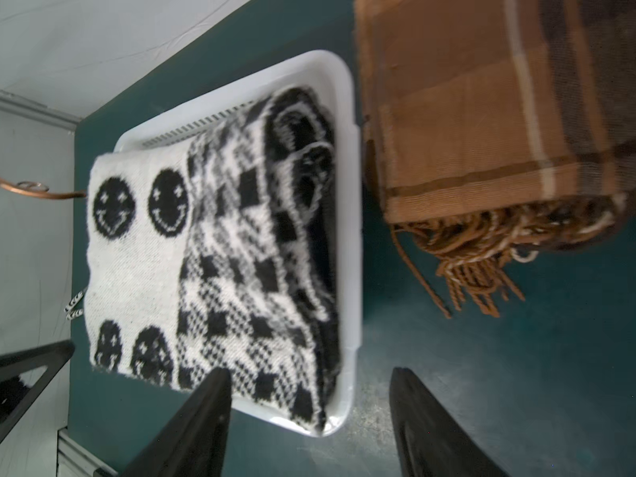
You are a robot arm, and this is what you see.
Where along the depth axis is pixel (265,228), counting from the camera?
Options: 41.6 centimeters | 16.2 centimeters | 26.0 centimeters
16.2 centimeters
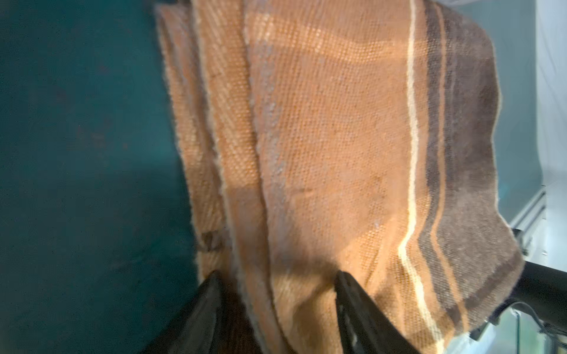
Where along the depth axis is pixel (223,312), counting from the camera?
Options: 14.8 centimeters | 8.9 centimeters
8.9 centimeters
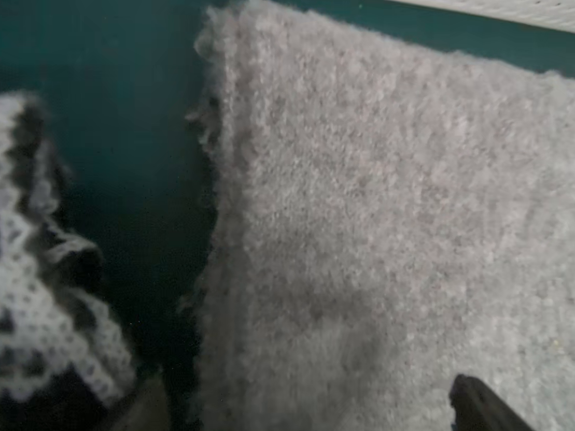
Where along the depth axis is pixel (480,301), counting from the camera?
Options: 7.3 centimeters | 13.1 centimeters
13.1 centimeters
